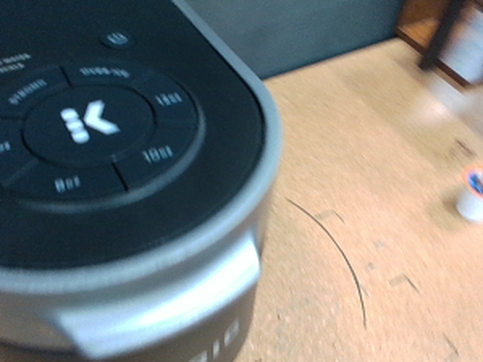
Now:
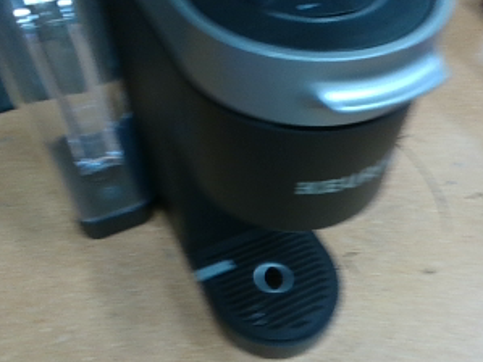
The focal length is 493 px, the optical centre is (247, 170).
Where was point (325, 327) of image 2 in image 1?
out of view
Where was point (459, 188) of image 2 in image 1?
[382, 273]
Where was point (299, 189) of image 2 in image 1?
out of view
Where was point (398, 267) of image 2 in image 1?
out of view
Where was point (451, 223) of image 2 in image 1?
[372, 318]
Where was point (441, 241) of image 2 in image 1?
[360, 341]
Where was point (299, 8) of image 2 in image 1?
[56, 187]
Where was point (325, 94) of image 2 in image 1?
[72, 326]
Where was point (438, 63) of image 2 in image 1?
[249, 260]
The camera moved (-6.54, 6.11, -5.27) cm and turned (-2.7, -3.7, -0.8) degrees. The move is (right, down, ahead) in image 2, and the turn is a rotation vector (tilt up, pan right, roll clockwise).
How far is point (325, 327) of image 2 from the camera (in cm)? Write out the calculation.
Same point in image 1: out of view, so can't triangulate
Depth by eye ≈ 40.0 cm
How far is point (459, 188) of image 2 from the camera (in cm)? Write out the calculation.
Same point in image 1: (382, 273)
Lens distortion: small
With the camera's turn undone = (382, 273) rotated by (2.7, 3.7, 0.8) degrees = (414, 253)
Parallax in y = 253 - 188 = 65 px
Pixels from centre = 253 - 170 = 83 px
Depth = (focal length × move down - pixels from centre × move ahead) / parallax = (493 × 6.11 - 83 × (-5.27)) / 65 = (3012.23 - (-437.41)) / 65 = 3449.64 / 65 = 53.1 cm
